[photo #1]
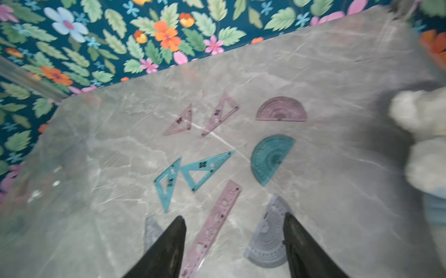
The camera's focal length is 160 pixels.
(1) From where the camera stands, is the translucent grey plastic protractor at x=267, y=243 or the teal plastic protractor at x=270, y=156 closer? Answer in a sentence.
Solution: When the translucent grey plastic protractor at x=267, y=243 and the teal plastic protractor at x=270, y=156 are compared by distance to the camera, the closer is the translucent grey plastic protractor.
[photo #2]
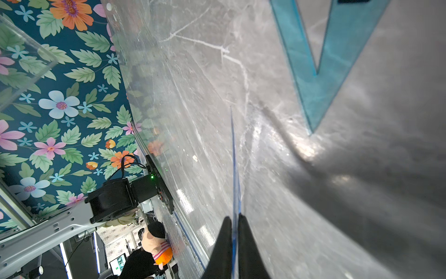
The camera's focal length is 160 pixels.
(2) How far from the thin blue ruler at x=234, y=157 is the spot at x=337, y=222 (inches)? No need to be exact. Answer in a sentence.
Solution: The actual distance between the spot at x=337, y=222 and the thin blue ruler at x=234, y=157 is close to 3 in.
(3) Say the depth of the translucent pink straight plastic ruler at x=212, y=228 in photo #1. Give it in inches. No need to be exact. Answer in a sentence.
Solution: The camera is separated from the translucent pink straight plastic ruler at x=212, y=228 in photo #1 by 11 in.
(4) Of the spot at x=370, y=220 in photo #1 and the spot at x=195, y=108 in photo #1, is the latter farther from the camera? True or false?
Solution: true
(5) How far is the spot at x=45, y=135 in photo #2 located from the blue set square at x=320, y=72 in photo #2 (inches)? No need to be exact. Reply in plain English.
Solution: Straight-line distance, the spot at x=45, y=135 in photo #2 to the blue set square at x=320, y=72 in photo #2: 31 in.
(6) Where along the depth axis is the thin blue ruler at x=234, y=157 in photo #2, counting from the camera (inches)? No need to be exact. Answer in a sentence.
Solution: In camera coordinates, the thin blue ruler at x=234, y=157 in photo #2 has a depth of 6 in.
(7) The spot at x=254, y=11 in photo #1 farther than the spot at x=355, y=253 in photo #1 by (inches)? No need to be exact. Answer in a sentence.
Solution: Depth-wise, the spot at x=254, y=11 in photo #1 exceeds the spot at x=355, y=253 in photo #1 by 7 in.
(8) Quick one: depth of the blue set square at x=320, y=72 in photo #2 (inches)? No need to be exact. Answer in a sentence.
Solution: The depth of the blue set square at x=320, y=72 in photo #2 is 3 in.
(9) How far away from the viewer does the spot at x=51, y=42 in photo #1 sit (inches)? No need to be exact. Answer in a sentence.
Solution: The camera sees the spot at x=51, y=42 in photo #1 at a depth of 19 in.
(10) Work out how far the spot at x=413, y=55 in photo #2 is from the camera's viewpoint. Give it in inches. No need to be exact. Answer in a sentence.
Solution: The spot at x=413, y=55 in photo #2 lies at roughly 2 in from the camera.
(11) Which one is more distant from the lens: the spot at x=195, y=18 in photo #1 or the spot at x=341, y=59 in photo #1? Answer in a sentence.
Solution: Of the two, the spot at x=195, y=18 in photo #1 and the spot at x=341, y=59 in photo #1, the farther is the spot at x=195, y=18 in photo #1.
